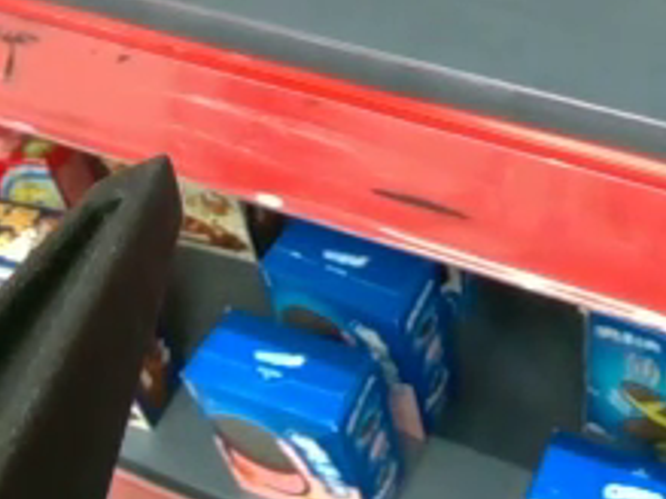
Comparing pixel <28, 89> and pixel <506, 129>, the smaller distance from the camera belongs to pixel <506, 129>.
Behind pixel <545, 95>, at a greater camera distance, sits pixel <627, 406>, by 31 cm.
Measured point to point, pixel <506, 129> and pixel <211, 394> are 35 cm apart.
